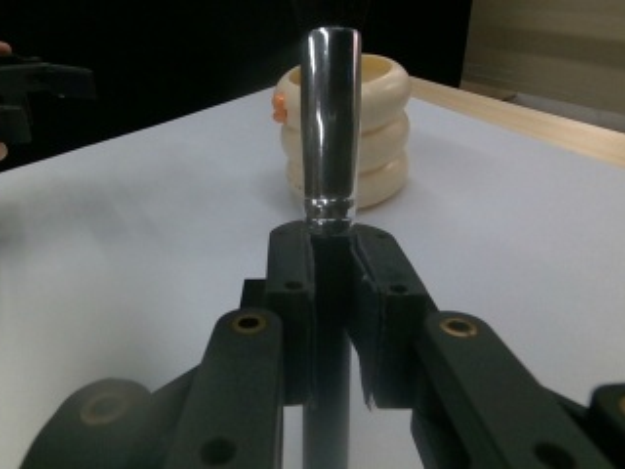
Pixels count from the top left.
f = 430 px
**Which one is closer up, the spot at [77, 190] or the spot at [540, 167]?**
the spot at [540, 167]

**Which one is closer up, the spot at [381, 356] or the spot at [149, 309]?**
the spot at [381, 356]

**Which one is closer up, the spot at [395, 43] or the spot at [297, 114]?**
the spot at [297, 114]

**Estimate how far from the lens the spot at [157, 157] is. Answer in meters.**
0.474 m

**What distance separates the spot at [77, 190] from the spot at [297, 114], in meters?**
0.278 m

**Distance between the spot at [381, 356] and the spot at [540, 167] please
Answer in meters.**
0.346 m

